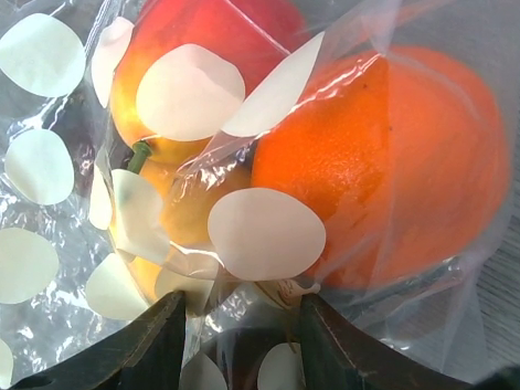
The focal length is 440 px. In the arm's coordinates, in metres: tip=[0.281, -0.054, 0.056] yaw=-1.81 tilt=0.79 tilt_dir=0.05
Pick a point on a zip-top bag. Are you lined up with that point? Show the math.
Zip-top bag: pixel (32, 201)
Going straight down, the gripper lands at: (241, 302)
Offset right in the image ~ -0.083 m
Offset up in the image ~ 0.034 m
Image right, in the arm's axes = (cos(yaw), sin(yaw)) = (cos(-1.81), sin(-1.81)) = (-0.237, -0.972)
Image up, in the arm's axes = (-sin(yaw), cos(yaw)) = (0.972, -0.237)
Move = offset right * image right + offset up * image up = -0.083 * (-0.237, -0.972) + 0.034 * (0.972, -0.237) = (0.053, 0.073) m
Goal = tip + move = (0.281, -0.054) + (0.053, 0.073) = (0.334, 0.019) m
Distance to move = sqrt(0.053**2 + 0.073**2) = 0.090 m
Lined up (within 0.02 m)? 0.090 >= 0.02, so no
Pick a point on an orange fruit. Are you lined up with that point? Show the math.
Orange fruit: pixel (398, 168)
Going straight down, the gripper lands at: (241, 302)
Offset right in the image ~ 0.047 m
Offset up in the image ~ 0.042 m
Image right, in the arm's axes = (cos(yaw), sin(yaw)) = (cos(-1.81), sin(-1.81)) = (-0.237, -0.972)
Image up, in the arm's axes = (-sin(yaw), cos(yaw)) = (0.972, -0.237)
Move = offset right * image right + offset up * image up = 0.047 * (-0.237, -0.972) + 0.042 * (0.972, -0.237) = (0.030, -0.056) m
Goal = tip + move = (0.281, -0.054) + (0.030, -0.056) = (0.311, -0.110) m
Distance to move = sqrt(0.030**2 + (-0.056)**2) = 0.064 m
Lined up (within 0.02 m)? 0.064 >= 0.02, so no
